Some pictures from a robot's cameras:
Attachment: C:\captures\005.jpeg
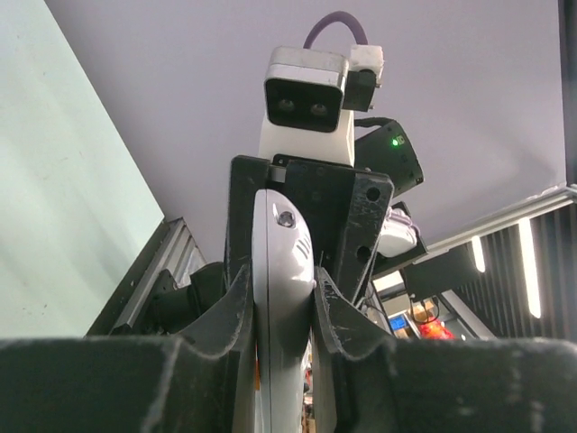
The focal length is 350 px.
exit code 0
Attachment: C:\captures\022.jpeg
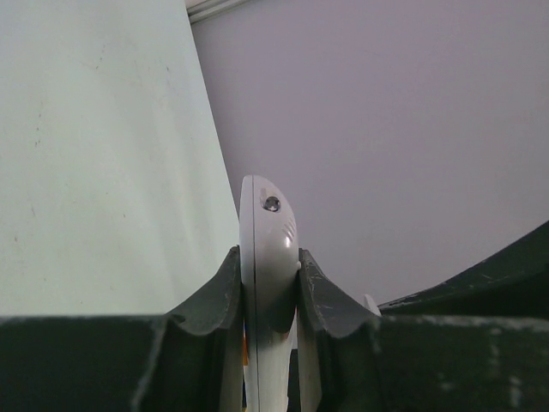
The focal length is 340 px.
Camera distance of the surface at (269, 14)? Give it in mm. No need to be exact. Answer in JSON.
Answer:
{"answer_mm": 798}
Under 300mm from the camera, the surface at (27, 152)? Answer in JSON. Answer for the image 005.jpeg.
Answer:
{"answer": false}
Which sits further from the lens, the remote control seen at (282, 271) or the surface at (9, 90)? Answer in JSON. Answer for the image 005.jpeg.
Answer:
{"answer": "surface at (9, 90)"}
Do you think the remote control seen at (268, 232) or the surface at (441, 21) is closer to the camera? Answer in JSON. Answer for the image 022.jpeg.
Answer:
{"answer": "remote control seen at (268, 232)"}
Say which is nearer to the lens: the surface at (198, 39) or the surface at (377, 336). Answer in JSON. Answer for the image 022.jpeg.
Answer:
{"answer": "surface at (377, 336)"}
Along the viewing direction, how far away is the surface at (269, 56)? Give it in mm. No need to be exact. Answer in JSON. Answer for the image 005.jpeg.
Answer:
{"answer_mm": 696}
